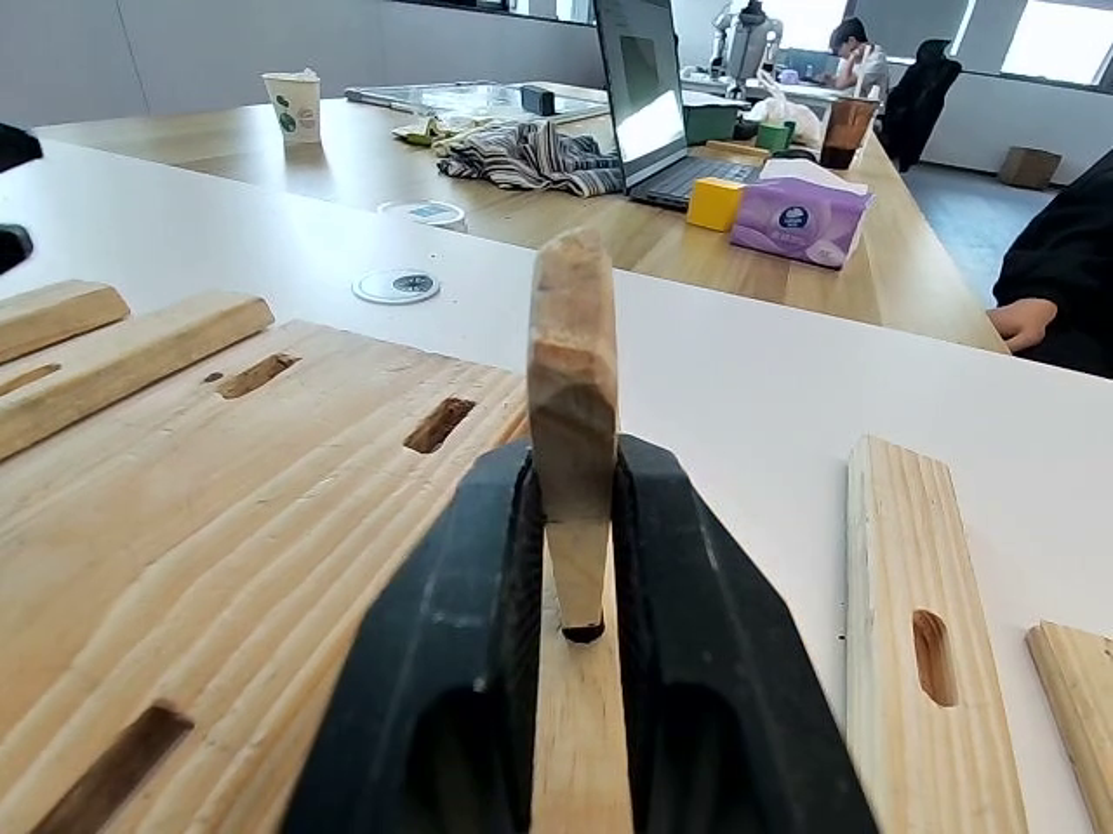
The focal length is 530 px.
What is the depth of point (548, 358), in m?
0.075
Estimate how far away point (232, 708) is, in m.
0.115
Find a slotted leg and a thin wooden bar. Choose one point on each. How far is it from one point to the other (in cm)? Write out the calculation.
Slotted leg: pixel (913, 593), depth ~ 17.2 cm
Thin wooden bar: pixel (576, 364), depth ~ 7.5 cm
Offset in the image plane ~ 12.7 cm
Depth offset = 17.2 - 7.5 = 9.7 cm
Total distance = sqrt(offset in the image plane**2 + depth offset**2) = sqrt(12.7**2 + 9.7**2) = 16.0 cm
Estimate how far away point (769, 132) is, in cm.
107.9
